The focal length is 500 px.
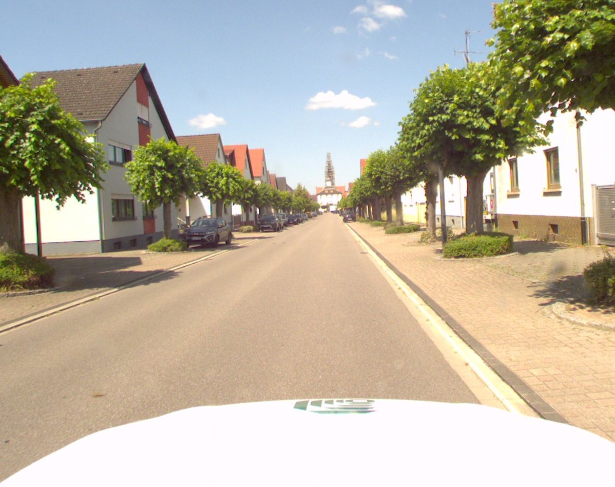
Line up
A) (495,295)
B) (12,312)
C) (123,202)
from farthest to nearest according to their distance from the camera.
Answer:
(123,202)
(12,312)
(495,295)

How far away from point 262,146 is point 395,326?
244 ft

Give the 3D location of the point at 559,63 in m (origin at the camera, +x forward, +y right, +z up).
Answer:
(5.54, 2.94, 2.06)

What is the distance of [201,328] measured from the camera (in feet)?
22.8

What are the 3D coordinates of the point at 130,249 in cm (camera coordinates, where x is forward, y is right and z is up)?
(2474, -857, -23)

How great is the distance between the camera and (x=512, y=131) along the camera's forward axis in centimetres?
1201

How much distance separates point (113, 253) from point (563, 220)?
1787cm

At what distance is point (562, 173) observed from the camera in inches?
591

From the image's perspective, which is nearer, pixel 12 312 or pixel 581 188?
pixel 12 312

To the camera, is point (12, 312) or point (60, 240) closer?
point (12, 312)

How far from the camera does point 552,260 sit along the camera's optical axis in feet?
36.8

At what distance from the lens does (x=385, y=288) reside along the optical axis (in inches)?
389

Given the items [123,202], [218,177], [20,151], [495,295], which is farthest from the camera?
[218,177]

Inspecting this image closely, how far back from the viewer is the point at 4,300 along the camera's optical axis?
10726mm

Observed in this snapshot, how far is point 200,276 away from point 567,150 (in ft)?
37.1

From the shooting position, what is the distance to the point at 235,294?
9517 mm

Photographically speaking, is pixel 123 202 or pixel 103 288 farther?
pixel 123 202

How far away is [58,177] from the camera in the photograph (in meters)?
12.1

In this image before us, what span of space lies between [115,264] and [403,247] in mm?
10284

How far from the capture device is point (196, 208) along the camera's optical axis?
147 feet

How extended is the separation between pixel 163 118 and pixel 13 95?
2175cm

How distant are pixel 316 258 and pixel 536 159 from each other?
333 inches

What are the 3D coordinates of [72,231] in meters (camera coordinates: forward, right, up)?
(23.74, -10.91, 0.62)
